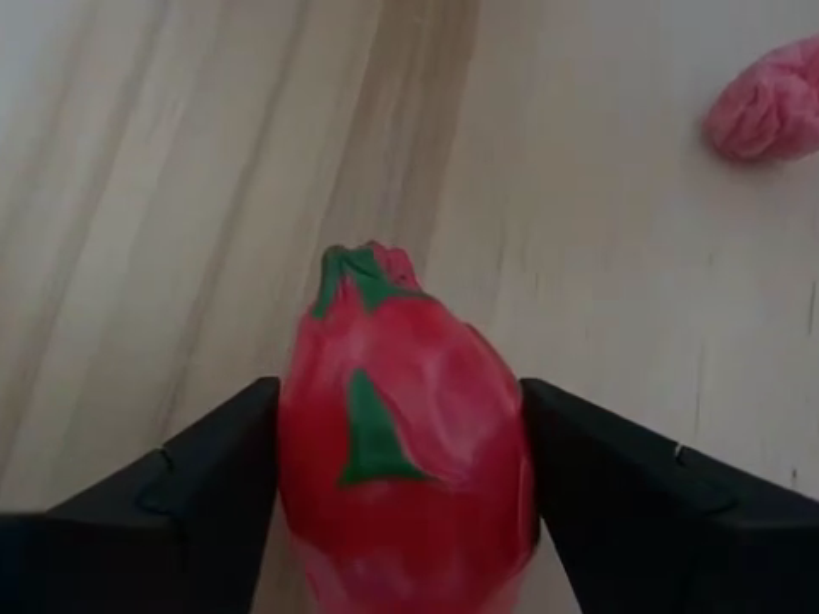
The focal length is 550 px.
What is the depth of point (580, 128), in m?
0.150
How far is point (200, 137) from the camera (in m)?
0.151
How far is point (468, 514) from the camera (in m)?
0.081
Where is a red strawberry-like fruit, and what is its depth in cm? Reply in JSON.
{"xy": [401, 439], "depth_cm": 8.0}
